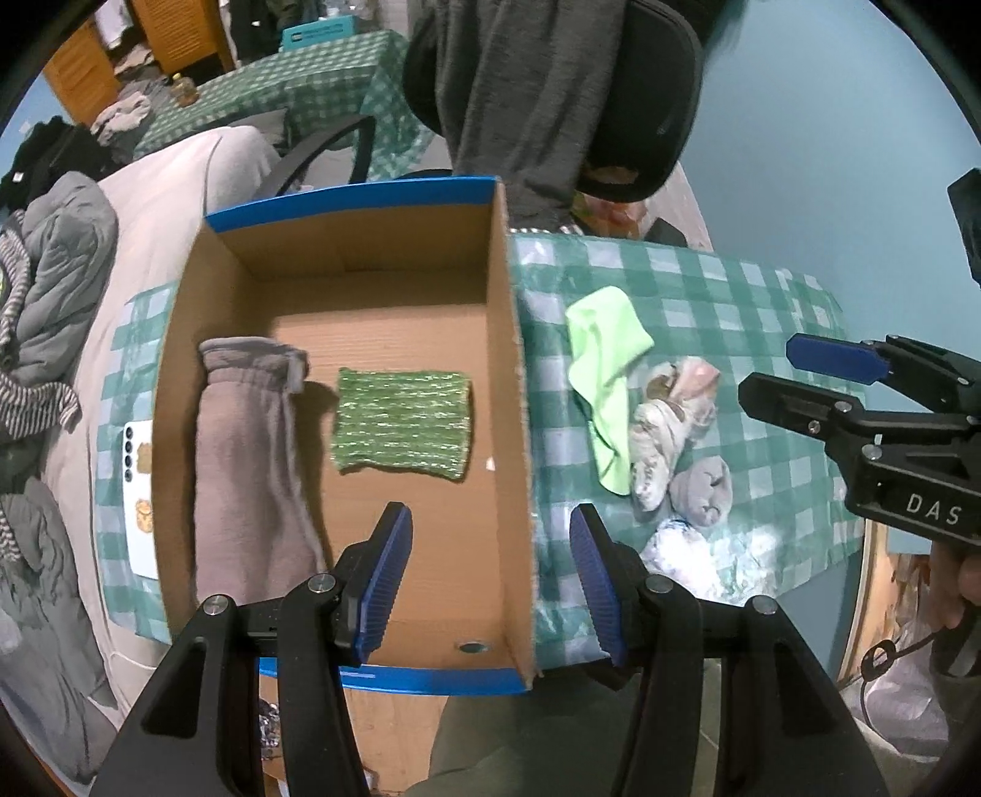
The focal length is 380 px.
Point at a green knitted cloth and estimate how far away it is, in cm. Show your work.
Location: (405, 423)
Edges: (334, 418), (473, 428)
Size in the image = √((473 − 334)² + (428 − 418)²) = 139 px
Real size ≈ 10.8 cm
Depth = focal length × real size / size in the image = 380 × 10.8 / 139 = 29.5 cm
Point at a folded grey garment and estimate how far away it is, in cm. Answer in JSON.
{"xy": [252, 466], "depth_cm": 21.4}
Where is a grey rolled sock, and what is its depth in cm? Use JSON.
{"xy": [706, 491], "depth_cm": 25.3}
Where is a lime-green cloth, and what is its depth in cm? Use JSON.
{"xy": [604, 368], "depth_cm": 28.3}
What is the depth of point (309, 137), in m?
0.427
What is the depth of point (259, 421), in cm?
22.1
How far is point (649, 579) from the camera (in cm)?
7.6
